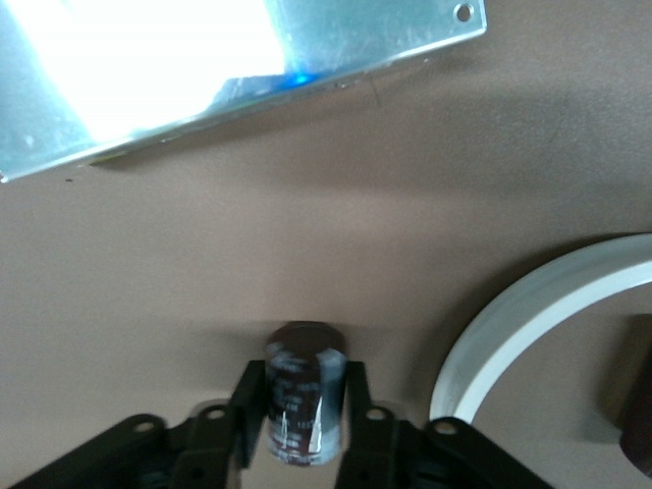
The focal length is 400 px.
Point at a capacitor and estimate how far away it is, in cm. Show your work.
Pixel: (303, 409)
Edges: (306, 322), (306, 466)
Size in pixels = 466 - 322 = 144 px
Real size ~ 5.2 cm
Distance from the camera = focal length * real size / size in pixels = 400 * 5.2 / 144 = 14.4 cm
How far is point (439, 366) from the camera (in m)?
0.165
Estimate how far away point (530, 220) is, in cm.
14.4
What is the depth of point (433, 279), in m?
0.153
